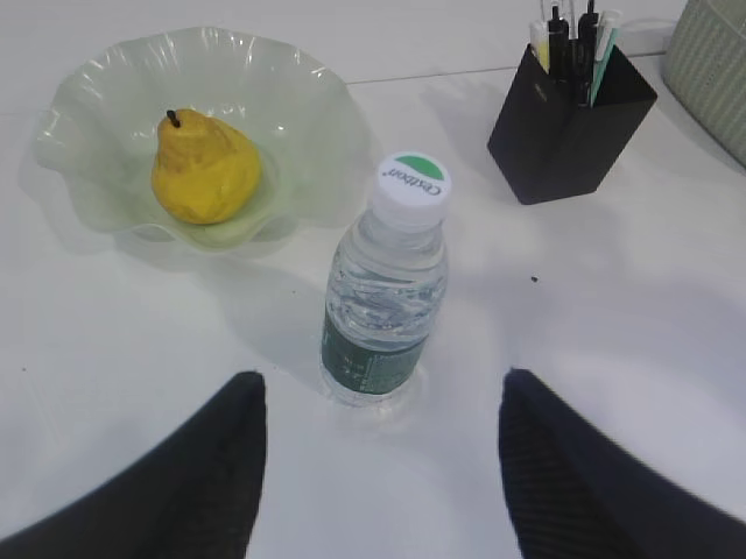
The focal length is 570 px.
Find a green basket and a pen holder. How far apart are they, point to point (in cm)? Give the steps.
Green basket: pixel (705, 58), depth: about 53.4 cm
Pen holder: pixel (555, 148), depth: about 41.9 cm
Gap across the image: about 20.3 cm
Depth gap = 53.4 - 41.9 = 11.5 cm
Total distance = sqrt(gap across the image^2 + depth gap^2) = sqrt(20.3^2 + 11.5^2) = 23.3 cm
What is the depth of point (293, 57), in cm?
45.6
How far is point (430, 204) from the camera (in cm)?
22.2
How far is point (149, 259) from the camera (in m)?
0.395
